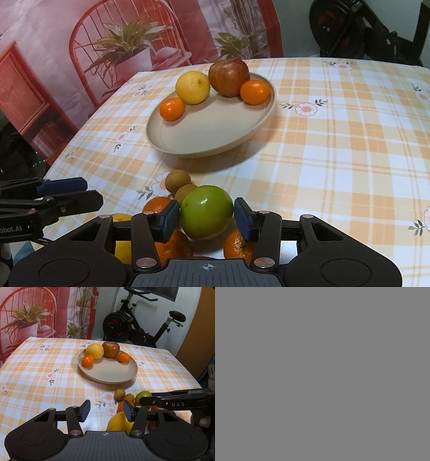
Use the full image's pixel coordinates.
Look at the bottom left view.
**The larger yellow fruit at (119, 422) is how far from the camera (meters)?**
Roughly 0.143m from the viewpoint.

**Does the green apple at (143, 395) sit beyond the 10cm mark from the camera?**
yes

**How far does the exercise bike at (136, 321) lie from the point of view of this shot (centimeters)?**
The camera is 116.9cm from the exercise bike at (136, 321).

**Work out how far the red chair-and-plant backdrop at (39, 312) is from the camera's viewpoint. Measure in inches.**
That's 16.9in.

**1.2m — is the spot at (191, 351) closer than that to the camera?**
yes

